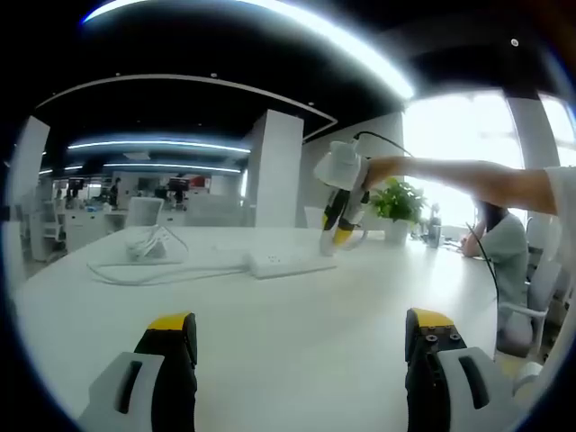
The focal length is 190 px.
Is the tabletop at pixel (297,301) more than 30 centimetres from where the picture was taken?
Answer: no
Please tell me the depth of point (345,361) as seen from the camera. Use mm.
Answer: 135 millimetres
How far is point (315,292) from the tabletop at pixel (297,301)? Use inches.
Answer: 1.8 inches
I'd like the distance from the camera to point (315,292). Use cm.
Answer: 28.3 centimetres
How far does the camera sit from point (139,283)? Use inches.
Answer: 7.6 inches
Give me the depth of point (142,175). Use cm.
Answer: 316.2 centimetres
